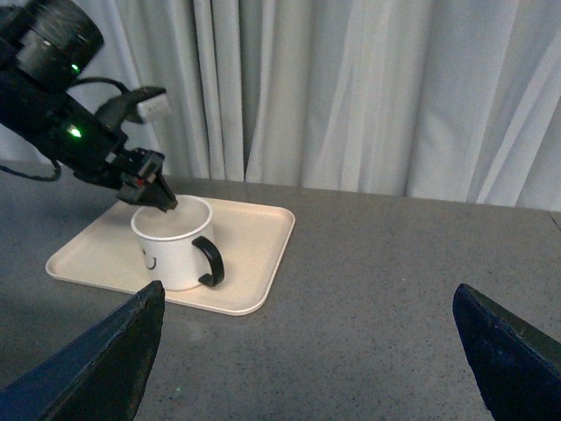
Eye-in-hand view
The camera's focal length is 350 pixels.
- Need depth of pixel x=149, y=307 from the camera. (Unit: mm) No need to be exact. Leave out the unit.
= 88
- At which pixel can you see a desk, and how far away, in mm?
= x=394, y=263, 475 millimeters
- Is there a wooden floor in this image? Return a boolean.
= false
- pixel x=452, y=374 further from lens than pixel x=402, y=224
Return a boolean.
= false
